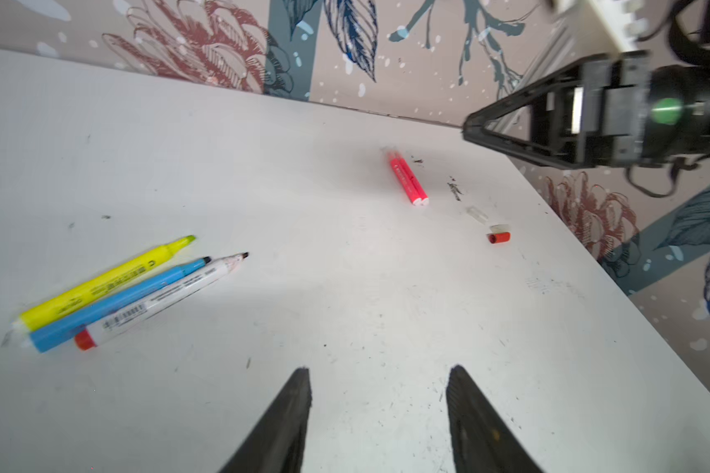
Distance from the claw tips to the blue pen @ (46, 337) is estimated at 9.8 in.
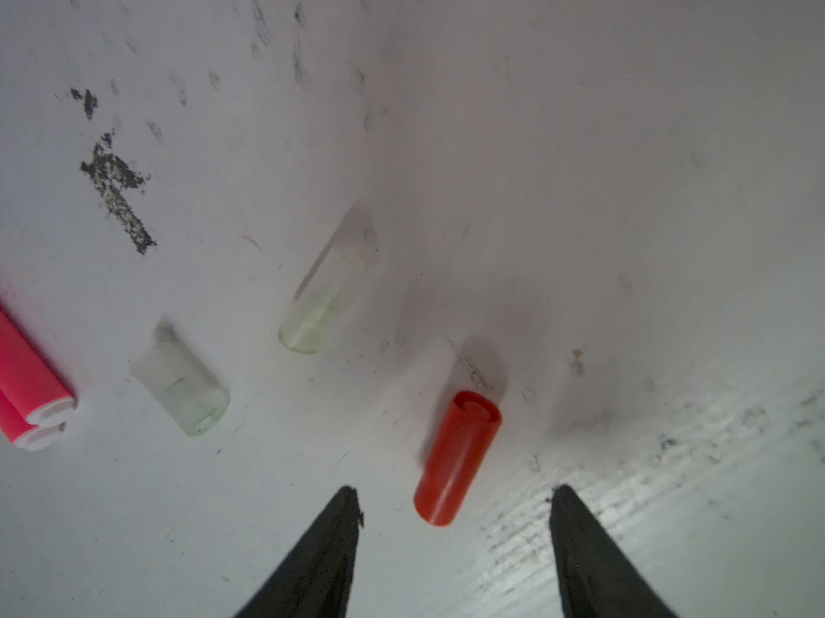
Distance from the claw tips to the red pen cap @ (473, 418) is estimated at 0.9 in.
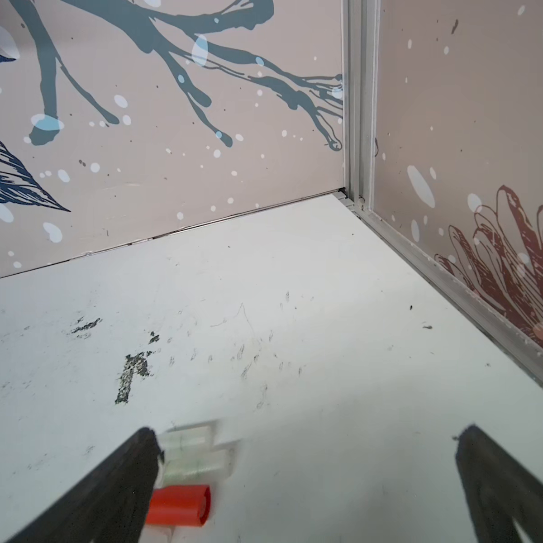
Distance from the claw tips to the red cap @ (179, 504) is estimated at 4.9 in.
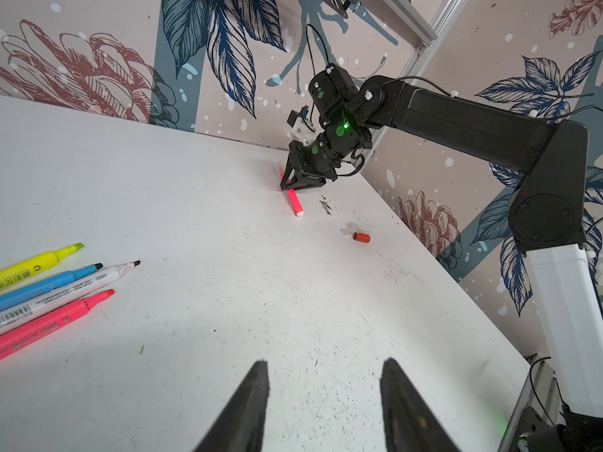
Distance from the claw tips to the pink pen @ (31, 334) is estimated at 10.4 in.
